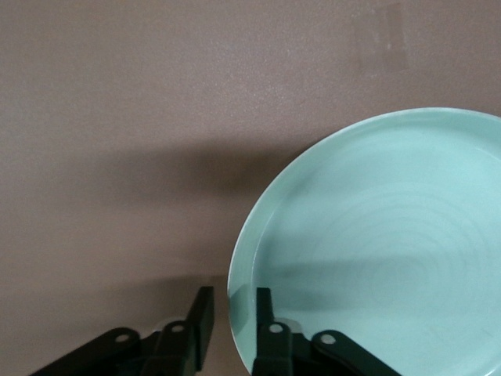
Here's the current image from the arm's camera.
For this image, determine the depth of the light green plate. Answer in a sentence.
The light green plate sits about 160mm away.
